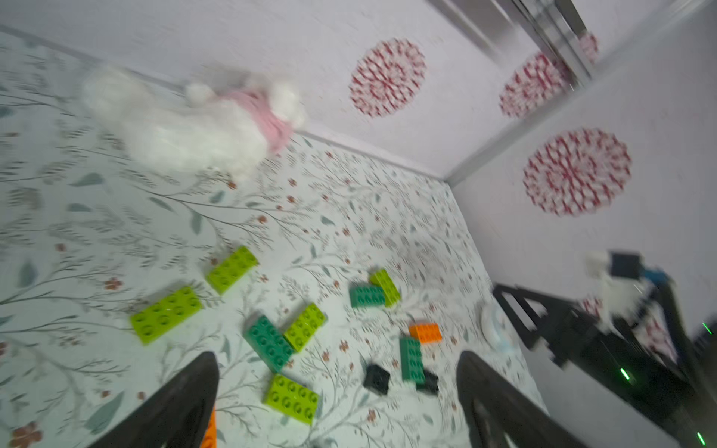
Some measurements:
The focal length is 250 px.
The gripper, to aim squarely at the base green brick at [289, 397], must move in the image down.
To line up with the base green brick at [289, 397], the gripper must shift left.
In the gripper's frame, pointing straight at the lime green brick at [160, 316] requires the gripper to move down.
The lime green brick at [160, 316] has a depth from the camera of 27.9 cm.
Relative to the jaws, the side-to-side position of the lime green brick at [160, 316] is 20.0 cm to the left.
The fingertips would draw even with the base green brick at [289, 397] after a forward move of 12.4 cm.
